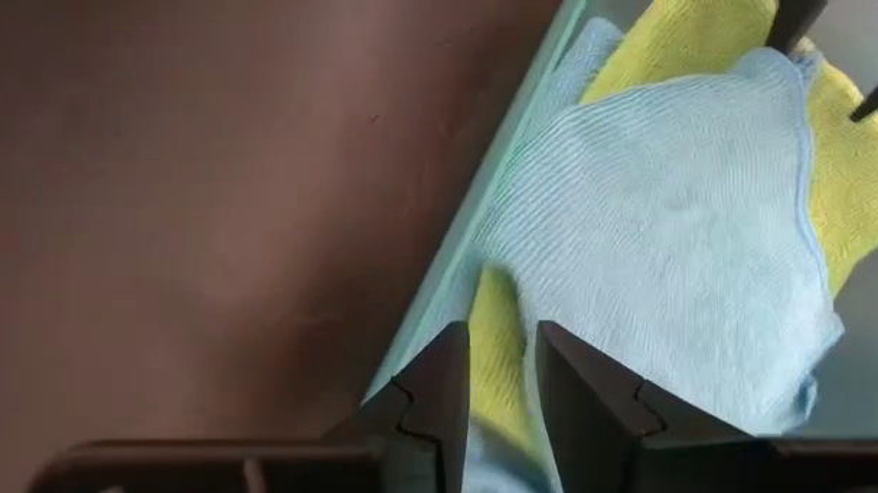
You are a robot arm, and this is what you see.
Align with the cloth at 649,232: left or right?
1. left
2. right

2.

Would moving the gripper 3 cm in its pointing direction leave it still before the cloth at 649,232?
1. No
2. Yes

2.

